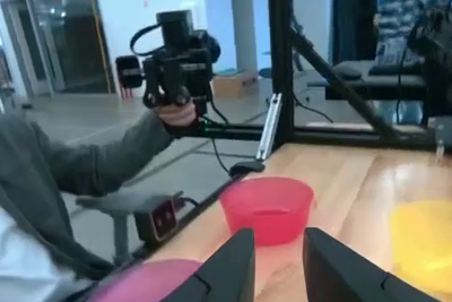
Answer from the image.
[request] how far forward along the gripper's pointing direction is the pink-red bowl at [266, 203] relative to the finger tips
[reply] About 0.354 metres, forward only.
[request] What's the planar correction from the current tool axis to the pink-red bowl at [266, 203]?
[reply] The gripper should go 0.009 metres to the right and 0.150 metres down.
